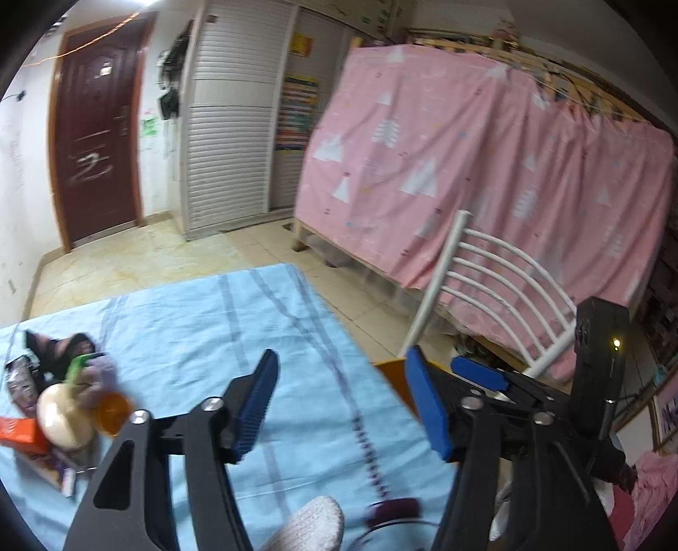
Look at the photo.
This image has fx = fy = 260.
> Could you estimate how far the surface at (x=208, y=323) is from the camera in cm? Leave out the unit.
25.6
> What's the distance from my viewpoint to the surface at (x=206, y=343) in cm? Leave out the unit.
23.6
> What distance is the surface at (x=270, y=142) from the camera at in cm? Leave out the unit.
180.7
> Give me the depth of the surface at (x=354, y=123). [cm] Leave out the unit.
130.1
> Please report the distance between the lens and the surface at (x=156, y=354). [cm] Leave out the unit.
20.8
